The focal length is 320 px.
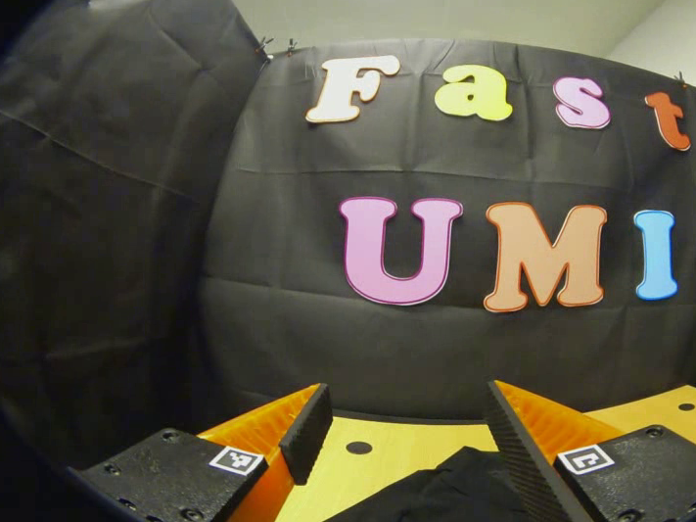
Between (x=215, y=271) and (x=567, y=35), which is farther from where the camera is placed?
(x=567, y=35)

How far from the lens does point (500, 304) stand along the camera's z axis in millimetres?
655

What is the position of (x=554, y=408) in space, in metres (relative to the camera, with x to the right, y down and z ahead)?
(0.079, 0.073, 0.093)

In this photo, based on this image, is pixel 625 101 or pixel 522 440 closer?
pixel 522 440

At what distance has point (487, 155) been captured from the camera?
69.3 centimetres

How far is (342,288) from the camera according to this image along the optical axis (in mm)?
755

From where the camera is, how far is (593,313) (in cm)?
58.3

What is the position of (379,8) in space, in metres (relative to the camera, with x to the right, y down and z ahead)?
(0.088, -1.956, 1.445)

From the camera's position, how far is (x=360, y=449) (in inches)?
20.41

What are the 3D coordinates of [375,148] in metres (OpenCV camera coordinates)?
(0.065, -0.344, 0.785)

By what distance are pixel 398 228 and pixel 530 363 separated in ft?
1.651

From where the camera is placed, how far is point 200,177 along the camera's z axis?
2.558 feet

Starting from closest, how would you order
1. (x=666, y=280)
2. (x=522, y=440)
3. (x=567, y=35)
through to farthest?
1. (x=522, y=440)
2. (x=666, y=280)
3. (x=567, y=35)

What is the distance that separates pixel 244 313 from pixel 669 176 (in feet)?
4.364

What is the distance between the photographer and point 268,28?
1.727 meters

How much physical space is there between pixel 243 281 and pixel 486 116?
0.848m

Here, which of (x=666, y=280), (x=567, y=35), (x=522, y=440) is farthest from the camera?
(x=567, y=35)

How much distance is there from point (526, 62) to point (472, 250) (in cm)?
75.5

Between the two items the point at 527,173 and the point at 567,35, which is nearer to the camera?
the point at 527,173

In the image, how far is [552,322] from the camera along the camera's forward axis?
0.613 metres

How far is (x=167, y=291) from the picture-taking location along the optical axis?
69.2cm

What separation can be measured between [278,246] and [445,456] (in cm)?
68.5

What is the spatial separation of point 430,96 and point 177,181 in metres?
0.748
